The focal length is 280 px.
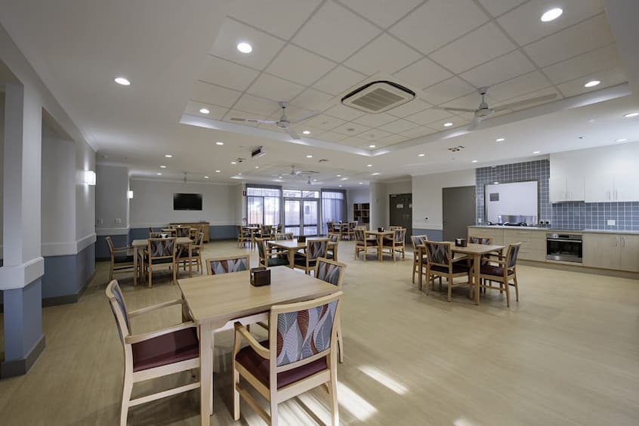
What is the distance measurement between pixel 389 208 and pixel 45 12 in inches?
469

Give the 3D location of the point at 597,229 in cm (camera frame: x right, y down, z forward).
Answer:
(618, 36, 613)

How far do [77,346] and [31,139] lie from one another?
2.05 meters

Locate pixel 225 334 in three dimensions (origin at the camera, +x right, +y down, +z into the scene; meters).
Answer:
(-1.05, 1.37, 3.08)

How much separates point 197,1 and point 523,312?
4851 mm

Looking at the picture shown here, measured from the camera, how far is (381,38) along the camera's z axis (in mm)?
2441

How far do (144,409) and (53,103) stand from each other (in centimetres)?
344

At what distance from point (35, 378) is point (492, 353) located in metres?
3.99

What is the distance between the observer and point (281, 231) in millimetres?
11906

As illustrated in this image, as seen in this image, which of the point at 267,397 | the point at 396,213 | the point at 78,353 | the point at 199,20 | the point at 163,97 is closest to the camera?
the point at 267,397

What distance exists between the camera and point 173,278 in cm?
552

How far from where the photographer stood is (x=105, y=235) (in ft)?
23.9

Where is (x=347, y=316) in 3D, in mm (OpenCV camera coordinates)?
(353, 1329, 3523)

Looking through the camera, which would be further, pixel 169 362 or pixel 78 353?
pixel 78 353

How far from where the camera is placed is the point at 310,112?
4059mm

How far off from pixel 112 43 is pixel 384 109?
309 centimetres

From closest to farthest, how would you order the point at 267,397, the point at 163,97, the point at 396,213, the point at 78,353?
the point at 267,397, the point at 78,353, the point at 163,97, the point at 396,213

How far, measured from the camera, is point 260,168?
8.81 metres

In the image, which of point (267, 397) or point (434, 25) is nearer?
point (267, 397)

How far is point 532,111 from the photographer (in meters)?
4.04

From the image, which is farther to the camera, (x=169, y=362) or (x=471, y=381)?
(x=471, y=381)

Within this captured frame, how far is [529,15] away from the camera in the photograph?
216 cm

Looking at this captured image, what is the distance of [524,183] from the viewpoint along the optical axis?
738cm
